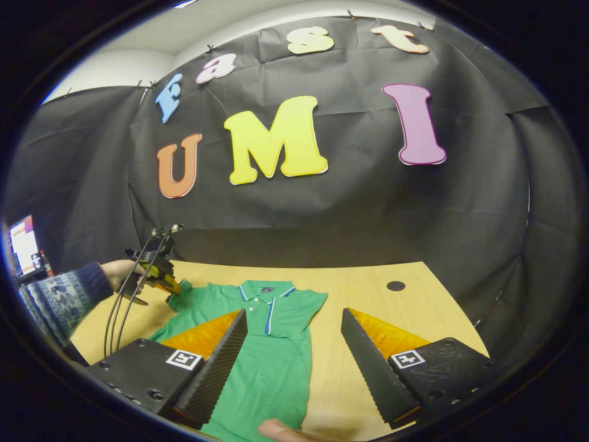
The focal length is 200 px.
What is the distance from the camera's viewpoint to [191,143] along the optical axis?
68.2cm

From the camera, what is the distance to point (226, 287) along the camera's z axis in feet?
1.811

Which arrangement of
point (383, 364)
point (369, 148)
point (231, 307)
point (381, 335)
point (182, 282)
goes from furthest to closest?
point (182, 282)
point (369, 148)
point (231, 307)
point (381, 335)
point (383, 364)

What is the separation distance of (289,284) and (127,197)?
101.1 cm

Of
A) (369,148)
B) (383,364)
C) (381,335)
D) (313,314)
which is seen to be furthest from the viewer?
(369,148)

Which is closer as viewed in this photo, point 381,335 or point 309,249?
point 381,335

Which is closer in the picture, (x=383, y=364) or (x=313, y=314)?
(x=383, y=364)

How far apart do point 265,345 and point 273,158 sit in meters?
0.579

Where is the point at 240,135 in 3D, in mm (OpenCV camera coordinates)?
(-187, -340, 616)

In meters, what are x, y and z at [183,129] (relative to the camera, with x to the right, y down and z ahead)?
(-0.491, -0.466, 0.688)

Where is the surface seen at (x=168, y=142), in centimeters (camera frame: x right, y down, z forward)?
(-59.2, -42.5, 71.9)

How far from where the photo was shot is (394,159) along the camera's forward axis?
0.482 m

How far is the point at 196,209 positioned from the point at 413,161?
2.567ft

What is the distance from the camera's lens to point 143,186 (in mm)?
780

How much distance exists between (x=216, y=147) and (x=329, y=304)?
70.0cm

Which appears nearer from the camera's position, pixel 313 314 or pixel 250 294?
pixel 313 314

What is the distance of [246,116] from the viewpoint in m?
0.600

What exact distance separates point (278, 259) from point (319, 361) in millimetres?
450

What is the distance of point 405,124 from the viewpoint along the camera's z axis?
44.0cm

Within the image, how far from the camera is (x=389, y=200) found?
52.3 cm

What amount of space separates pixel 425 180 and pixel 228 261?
0.766m

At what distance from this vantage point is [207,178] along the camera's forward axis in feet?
2.229

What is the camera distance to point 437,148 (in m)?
0.425
